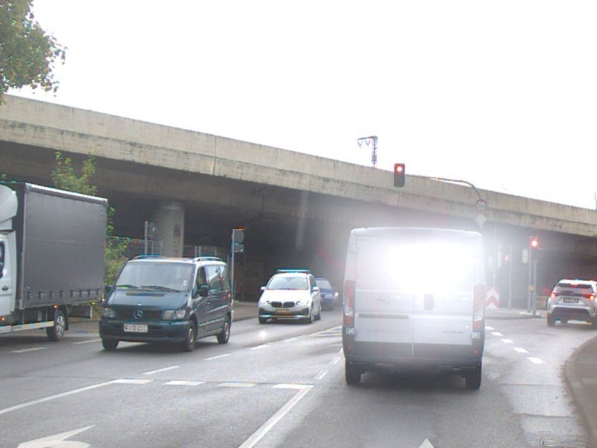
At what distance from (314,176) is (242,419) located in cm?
4201

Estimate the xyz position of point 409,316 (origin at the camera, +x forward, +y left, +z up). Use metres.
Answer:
(14.93, -1.55, -1.23)

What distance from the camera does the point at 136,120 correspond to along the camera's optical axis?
46.7 meters

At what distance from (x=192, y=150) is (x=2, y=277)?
2809cm

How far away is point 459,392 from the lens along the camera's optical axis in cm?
1502

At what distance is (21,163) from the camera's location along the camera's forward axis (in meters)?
45.9

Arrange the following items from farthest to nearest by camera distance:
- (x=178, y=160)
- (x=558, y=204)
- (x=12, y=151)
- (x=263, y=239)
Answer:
(x=263, y=239)
(x=558, y=204)
(x=178, y=160)
(x=12, y=151)

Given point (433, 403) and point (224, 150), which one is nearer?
point (433, 403)

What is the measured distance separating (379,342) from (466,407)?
180 centimetres

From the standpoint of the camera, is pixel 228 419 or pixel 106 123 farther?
pixel 106 123

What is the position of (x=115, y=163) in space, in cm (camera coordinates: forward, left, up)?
(4773, 801, 252)

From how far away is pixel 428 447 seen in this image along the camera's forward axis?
10256 mm

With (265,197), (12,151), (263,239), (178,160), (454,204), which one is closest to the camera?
(12,151)

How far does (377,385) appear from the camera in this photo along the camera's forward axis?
15.5 m

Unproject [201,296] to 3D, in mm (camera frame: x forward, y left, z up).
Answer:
(22270, 1993, -1431)

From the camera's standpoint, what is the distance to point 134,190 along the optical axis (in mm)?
49750

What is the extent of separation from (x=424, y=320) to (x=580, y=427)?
329 centimetres

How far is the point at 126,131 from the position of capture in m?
46.5

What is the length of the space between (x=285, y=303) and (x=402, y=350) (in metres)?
21.0

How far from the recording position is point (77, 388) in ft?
49.3

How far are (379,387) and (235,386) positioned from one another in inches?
82.6

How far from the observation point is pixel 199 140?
49.1m
